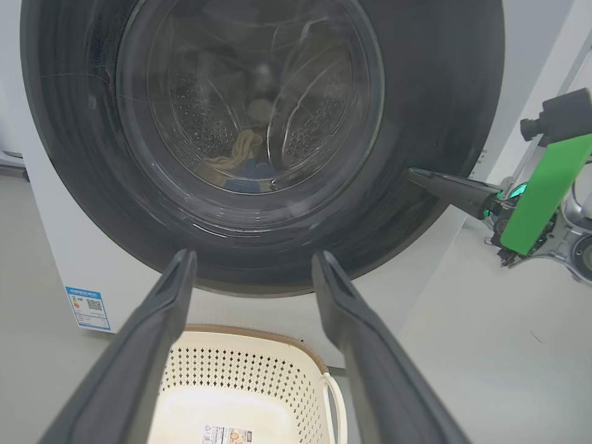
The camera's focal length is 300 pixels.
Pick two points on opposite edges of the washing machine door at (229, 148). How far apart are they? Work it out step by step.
True size ~ 46.3 cm
Opposite edges: (45, 148), (481, 148)
Size in pixels = 481 - 45 = 436 px
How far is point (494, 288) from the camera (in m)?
0.871
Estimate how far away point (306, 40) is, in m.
0.322
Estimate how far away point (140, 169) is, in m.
0.401
